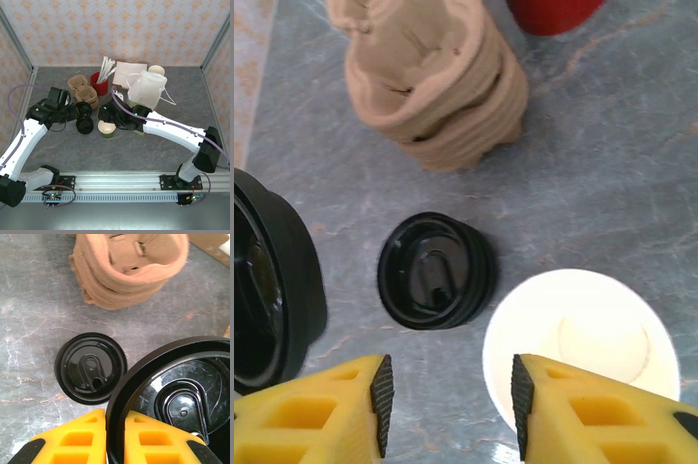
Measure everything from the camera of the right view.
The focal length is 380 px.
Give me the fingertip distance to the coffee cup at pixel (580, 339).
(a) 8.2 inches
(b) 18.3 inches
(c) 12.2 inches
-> a
